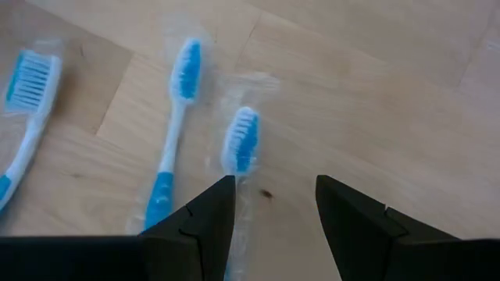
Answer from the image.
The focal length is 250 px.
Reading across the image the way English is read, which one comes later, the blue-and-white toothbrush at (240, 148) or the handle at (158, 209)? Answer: the blue-and-white toothbrush
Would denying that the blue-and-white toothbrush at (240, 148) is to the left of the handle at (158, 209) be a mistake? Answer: no
